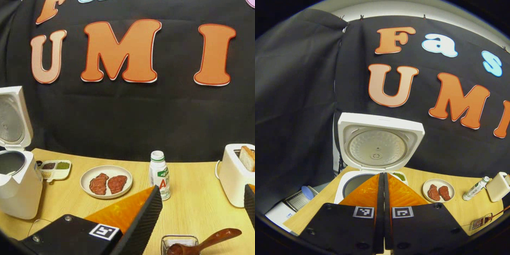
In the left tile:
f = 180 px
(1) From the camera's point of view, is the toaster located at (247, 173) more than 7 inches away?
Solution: yes
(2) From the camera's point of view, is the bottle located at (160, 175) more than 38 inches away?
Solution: no
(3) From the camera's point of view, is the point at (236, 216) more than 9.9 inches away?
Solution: yes
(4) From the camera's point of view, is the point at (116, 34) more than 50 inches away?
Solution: no
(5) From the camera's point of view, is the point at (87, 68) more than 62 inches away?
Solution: no
